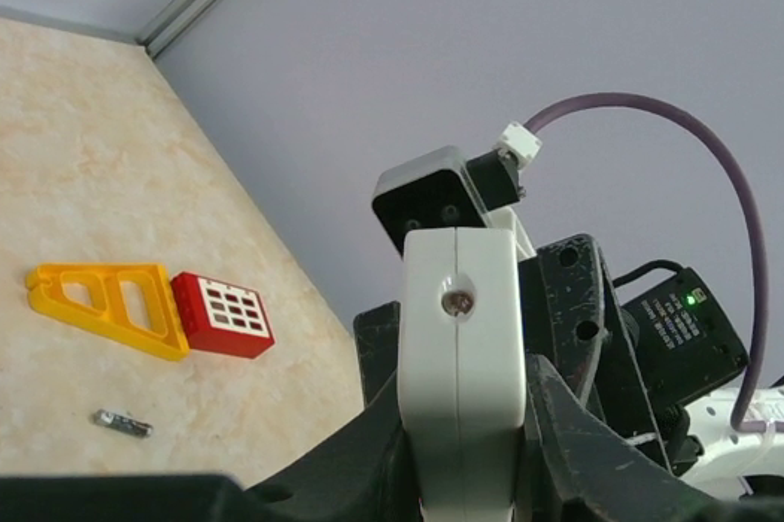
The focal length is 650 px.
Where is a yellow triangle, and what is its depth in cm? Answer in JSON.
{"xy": [105, 319], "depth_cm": 51.1}
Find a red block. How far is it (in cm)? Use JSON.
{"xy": [218, 307], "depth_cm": 60.5}
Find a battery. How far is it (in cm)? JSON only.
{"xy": [109, 419], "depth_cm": 46.9}
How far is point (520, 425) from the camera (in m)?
0.104
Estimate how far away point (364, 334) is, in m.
0.259
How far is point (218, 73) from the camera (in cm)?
87.7
